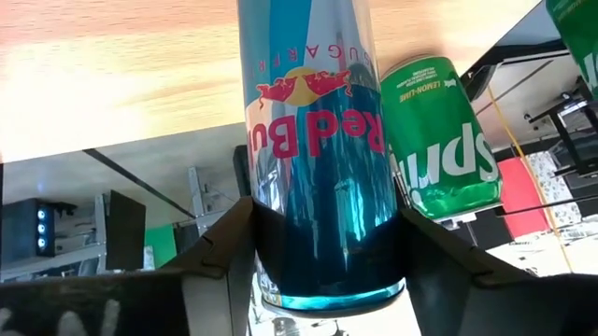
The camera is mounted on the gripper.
depth to point 303,219 (inches):
3.5
range point 549,133 to point 385,16 (inches):
182.6
depth of point 535,244 (inches):
131.7
nearest pick (point 407,144, point 385,16):
point 385,16
closest between point 549,133 and point 19,171:
point 19,171
point 199,30 depth estimate (inches):
6.1
